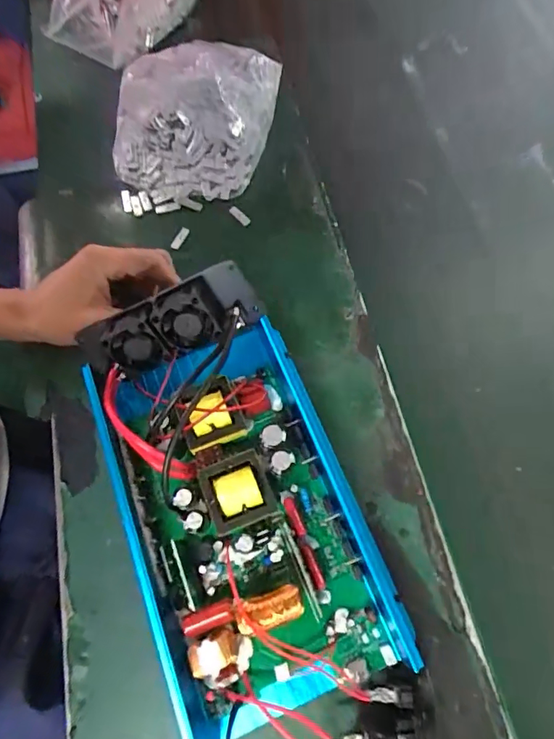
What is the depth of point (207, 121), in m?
0.405
